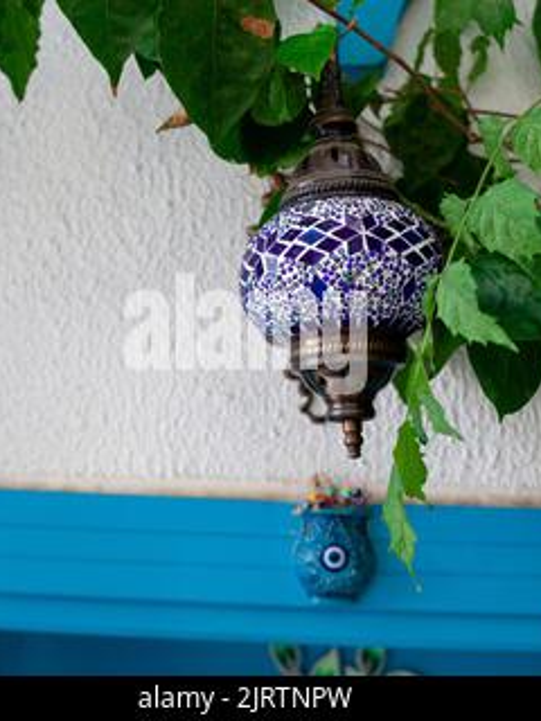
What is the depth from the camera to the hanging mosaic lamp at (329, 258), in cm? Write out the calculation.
Opposite edges: (329, 61), (356, 458)
Physical span across the view ≈ 29.9 cm
Span in pixels = √((356 − 329)² + (458 − 61)²) = 398 px
Focal length ≈ 850 px
Depth = focal length × physical span ÷ span in pixels = 850 × 29.9 ÷ 398 = 63.9 cm
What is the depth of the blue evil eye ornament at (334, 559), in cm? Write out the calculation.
Opposite edges: (334, 507), (334, 599)
Physical span across the view ≈ 10.4 cm
Span in pixels = 599 − 507 = 92 px
Depth = focal length × physical span ÷ span in pixels = 850 × 10.4 ÷ 92 = 96.1 cm
